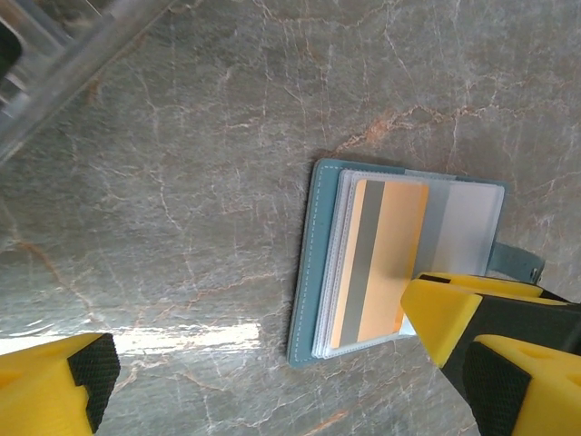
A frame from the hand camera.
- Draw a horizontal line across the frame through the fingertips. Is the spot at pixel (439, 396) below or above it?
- below
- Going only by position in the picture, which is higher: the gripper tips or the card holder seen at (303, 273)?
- the card holder seen at (303, 273)
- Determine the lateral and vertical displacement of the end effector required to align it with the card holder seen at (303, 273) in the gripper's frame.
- right 0.006 metres / down 0.024 metres
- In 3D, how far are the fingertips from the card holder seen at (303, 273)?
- approx. 0.075 metres
